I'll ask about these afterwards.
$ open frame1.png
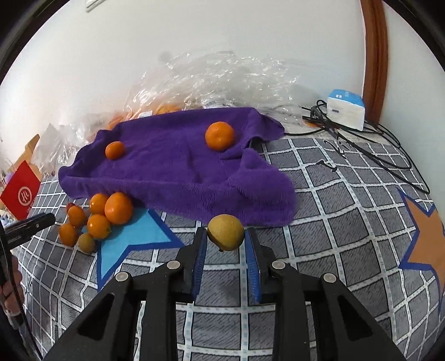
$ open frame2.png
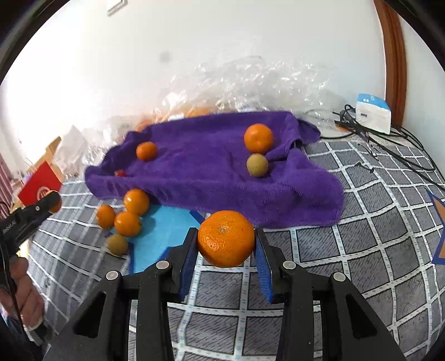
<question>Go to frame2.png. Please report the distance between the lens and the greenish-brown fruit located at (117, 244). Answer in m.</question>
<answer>I'd estimate 0.155 meters.</answer>
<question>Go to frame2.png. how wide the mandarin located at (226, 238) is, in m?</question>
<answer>Best guess: 0.036 meters.</answer>
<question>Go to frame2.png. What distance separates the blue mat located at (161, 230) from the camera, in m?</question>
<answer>About 0.180 meters from the camera.</answer>
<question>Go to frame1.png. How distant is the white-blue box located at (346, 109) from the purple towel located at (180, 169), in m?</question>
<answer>roughly 0.342 meters</answer>
